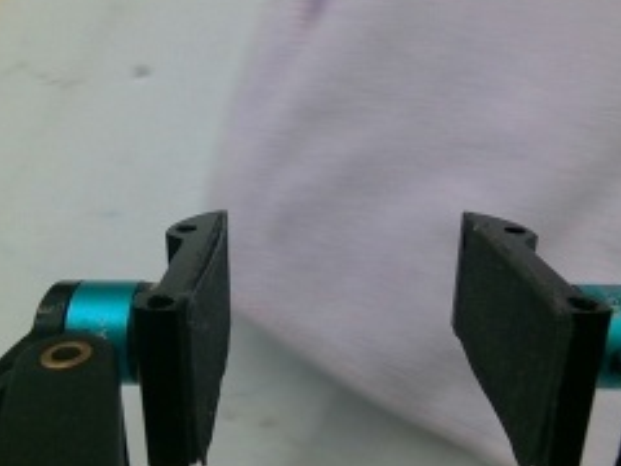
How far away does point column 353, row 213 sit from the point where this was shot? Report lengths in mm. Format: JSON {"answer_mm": 190}
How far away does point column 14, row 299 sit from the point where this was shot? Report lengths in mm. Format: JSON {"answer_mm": 221}
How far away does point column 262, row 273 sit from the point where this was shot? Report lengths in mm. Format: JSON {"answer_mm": 195}
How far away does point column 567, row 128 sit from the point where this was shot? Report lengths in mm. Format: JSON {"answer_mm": 176}
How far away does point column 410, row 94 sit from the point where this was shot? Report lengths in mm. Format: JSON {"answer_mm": 191}
